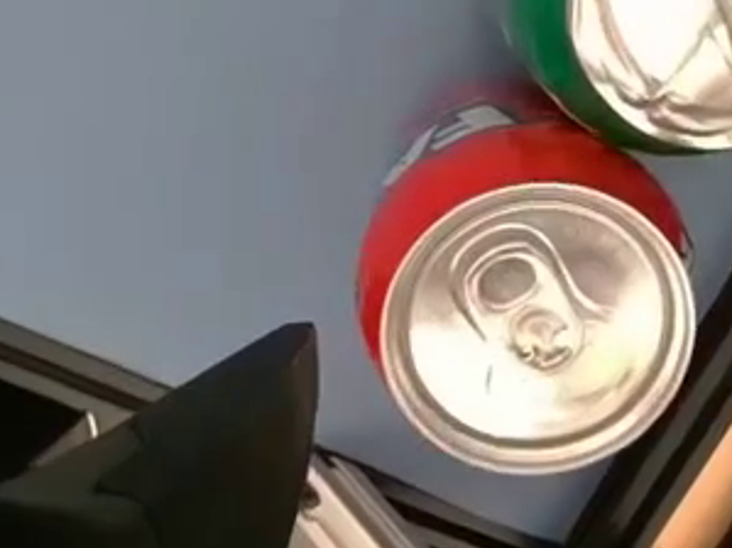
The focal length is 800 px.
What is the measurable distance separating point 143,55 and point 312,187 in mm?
53

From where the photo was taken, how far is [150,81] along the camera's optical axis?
0.209 m

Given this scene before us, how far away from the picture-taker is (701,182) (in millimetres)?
196

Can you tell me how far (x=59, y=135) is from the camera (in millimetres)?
216

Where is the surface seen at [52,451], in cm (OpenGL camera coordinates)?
(-8.4, -4.8, -23.7)

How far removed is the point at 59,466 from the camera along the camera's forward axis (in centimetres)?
7.3

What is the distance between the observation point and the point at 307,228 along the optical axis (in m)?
0.212

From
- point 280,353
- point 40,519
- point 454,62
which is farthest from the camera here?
point 454,62

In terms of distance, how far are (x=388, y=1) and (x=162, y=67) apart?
0.195 ft

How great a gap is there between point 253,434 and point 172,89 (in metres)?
0.144

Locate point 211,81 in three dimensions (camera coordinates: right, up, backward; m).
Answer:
(-0.038, 0.049, -0.206)

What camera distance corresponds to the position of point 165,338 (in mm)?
226

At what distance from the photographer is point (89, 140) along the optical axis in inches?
8.48

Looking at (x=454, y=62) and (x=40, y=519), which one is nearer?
(x=40, y=519)

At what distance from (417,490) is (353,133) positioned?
0.100 m

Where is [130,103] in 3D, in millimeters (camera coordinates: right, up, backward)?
(-58, 44, -211)

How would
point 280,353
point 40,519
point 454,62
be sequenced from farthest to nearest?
point 454,62 > point 280,353 > point 40,519

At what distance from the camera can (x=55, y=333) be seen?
230 mm

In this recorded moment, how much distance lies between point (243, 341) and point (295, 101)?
66 mm

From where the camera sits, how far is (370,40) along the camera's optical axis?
7.69 inches

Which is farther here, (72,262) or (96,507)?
(72,262)

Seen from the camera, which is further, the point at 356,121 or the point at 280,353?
the point at 356,121

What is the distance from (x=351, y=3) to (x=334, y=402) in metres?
0.105
